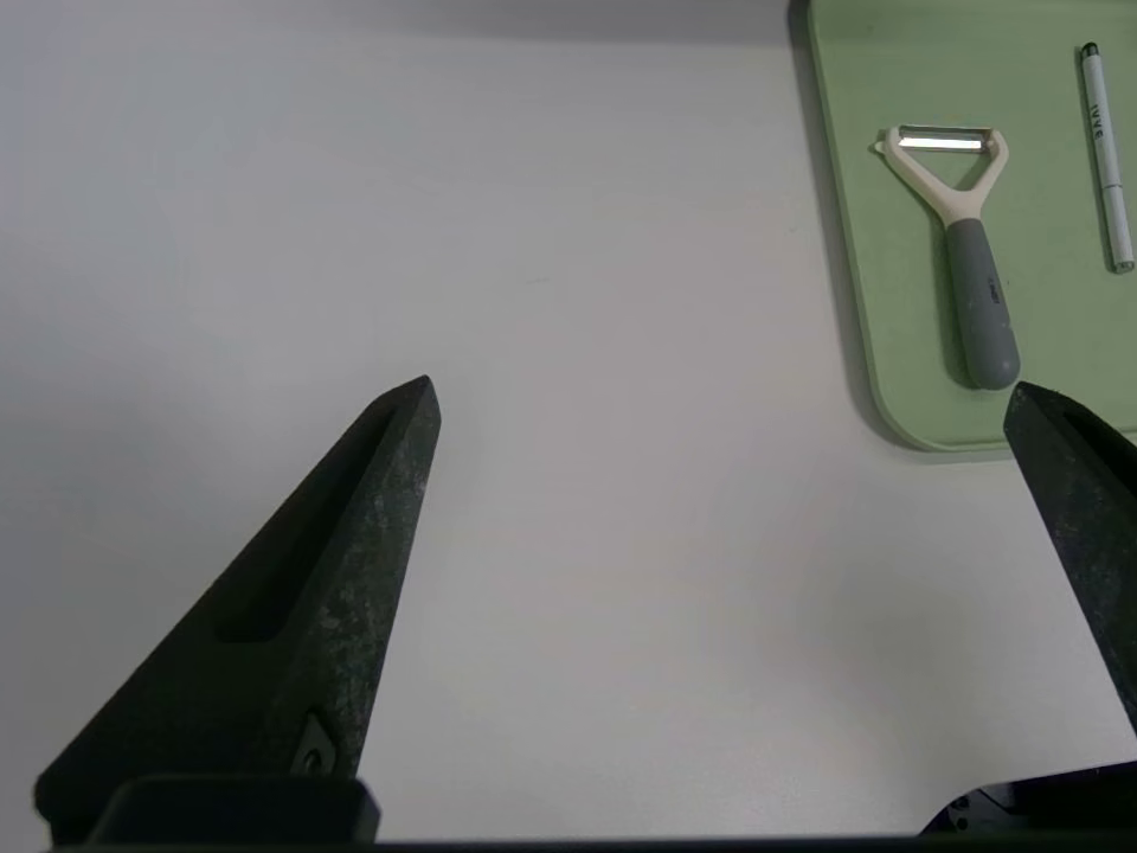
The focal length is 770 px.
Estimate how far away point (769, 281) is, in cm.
36.1
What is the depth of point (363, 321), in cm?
32.3
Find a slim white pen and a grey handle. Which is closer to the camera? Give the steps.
Slim white pen: at (1107, 155), depth ≈ 40.7 cm
Grey handle: at (991, 353), depth ≈ 34.7 cm
Comparison: 34.7 < 40.7
Answer: grey handle
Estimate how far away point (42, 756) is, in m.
0.265
